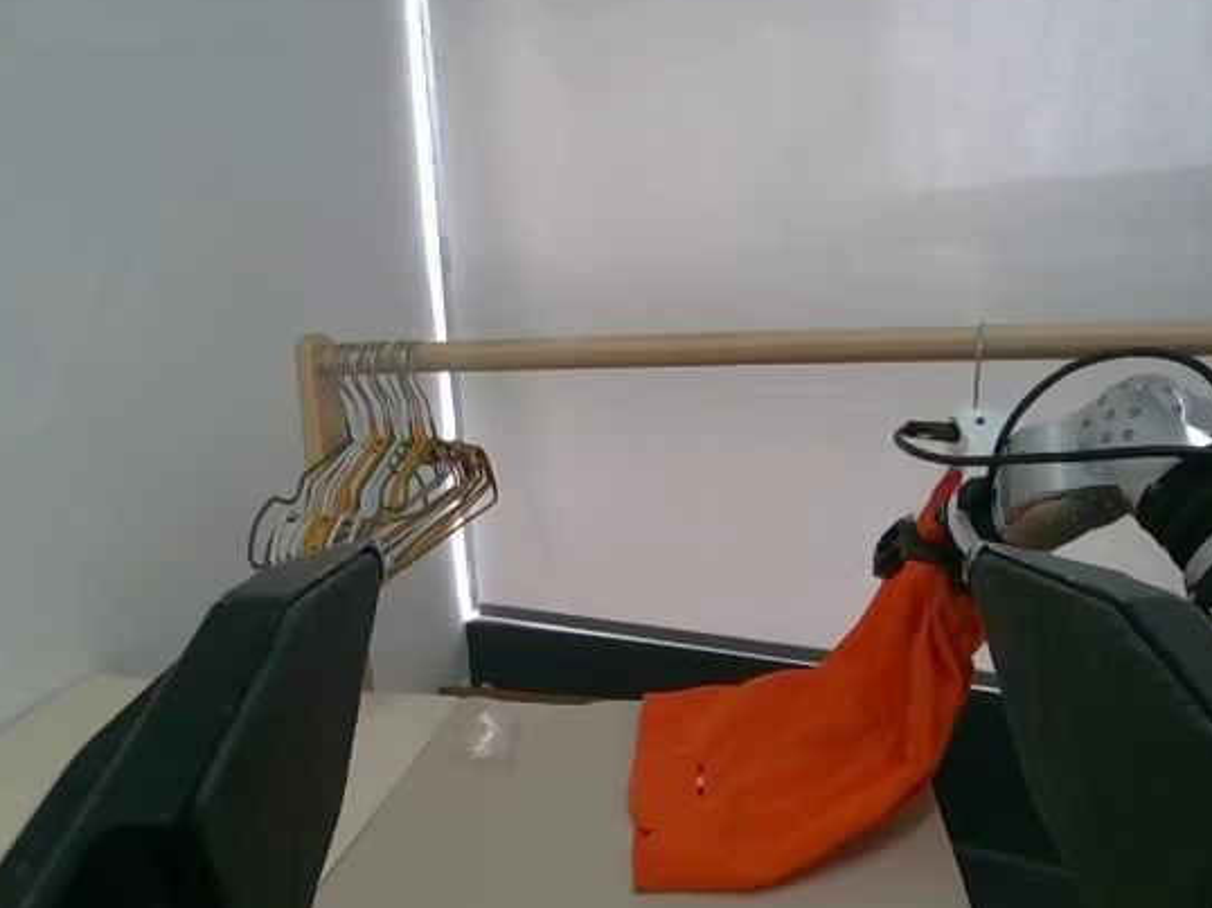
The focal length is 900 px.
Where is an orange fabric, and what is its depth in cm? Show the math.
Position in the image: (760, 773)
Endpoints: (633, 830), (970, 659)
Size in pixels = sqrt((970 - 633)^2 + (830 - 659)^2) = 378 px
True size ≈ 24.8 cm
Depth = focal length * true size / size in pixels = 900 * 24.8 / 378 = 59.0 cm
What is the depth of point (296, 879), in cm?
7.7
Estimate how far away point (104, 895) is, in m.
0.061
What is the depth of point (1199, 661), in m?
0.071
